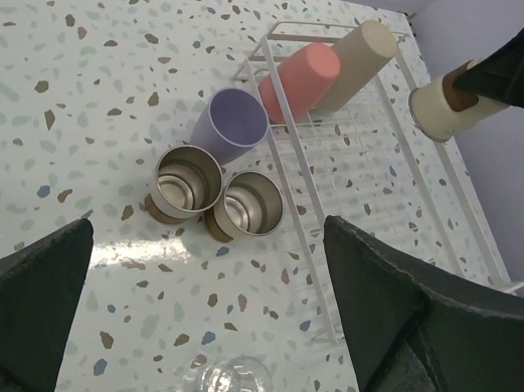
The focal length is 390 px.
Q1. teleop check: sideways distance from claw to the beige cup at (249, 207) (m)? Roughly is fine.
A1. 0.04 m right, more or less.

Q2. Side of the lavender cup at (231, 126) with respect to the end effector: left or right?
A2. It's right for the lavender cup at (231, 126).

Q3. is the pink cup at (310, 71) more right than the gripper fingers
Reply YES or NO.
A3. YES

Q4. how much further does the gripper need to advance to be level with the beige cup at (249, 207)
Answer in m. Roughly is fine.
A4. Roughly 0.22 m ahead of the tips.

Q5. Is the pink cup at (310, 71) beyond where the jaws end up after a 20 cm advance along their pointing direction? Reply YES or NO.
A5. YES

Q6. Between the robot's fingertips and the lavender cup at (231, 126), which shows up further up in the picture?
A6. In the picture, the lavender cup at (231, 126) appears further up.

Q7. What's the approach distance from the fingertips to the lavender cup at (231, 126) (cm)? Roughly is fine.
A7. About 29 cm.

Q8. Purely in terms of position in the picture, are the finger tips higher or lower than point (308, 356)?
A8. The finger tips are higher in the picture.

